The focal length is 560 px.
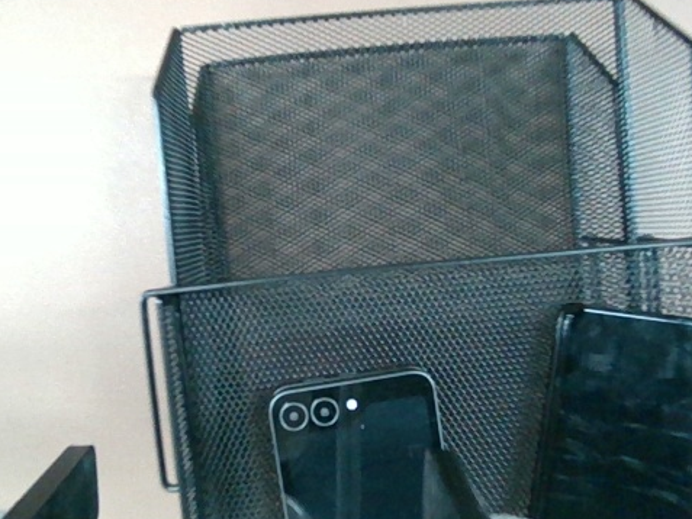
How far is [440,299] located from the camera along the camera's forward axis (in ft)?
0.82

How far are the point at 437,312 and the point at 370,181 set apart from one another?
149mm

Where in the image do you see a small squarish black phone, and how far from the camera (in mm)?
[357, 474], 246 mm

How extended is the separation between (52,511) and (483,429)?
0.19m

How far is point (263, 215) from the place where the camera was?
0.37 m

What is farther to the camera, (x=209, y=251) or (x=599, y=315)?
(x=209, y=251)

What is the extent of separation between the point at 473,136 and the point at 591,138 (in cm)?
7.1

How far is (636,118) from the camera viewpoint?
311mm

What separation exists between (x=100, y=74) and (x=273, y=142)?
4.86 inches

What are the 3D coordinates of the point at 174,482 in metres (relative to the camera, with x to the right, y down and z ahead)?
(-0.079, 0.103, 0.252)

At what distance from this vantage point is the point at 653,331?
0.25 metres

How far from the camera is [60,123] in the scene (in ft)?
1.18

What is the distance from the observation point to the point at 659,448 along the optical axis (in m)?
0.25

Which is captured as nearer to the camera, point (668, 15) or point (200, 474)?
point (200, 474)

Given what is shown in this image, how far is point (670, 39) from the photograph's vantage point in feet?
0.90

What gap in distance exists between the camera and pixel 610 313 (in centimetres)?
25.0

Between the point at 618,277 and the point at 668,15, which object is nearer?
the point at 618,277

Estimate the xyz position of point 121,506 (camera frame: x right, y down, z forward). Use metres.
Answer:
(-0.154, 0.169, 0.371)

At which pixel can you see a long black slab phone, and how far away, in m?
[630,424], 0.250 m
